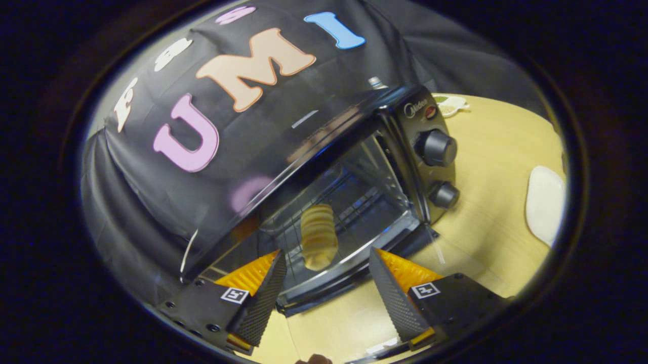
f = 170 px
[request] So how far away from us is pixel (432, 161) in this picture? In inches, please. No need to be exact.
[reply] It's roughly 4 in from the lens.
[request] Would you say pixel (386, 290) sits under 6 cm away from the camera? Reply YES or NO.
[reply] NO
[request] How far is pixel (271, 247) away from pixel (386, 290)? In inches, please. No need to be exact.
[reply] 10 in
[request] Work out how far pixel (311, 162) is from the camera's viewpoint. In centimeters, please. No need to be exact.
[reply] I'd estimate 9 cm.
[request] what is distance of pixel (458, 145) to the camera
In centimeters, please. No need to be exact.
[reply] Depth: 27 cm.
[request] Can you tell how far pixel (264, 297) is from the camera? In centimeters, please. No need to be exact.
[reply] About 7 cm.
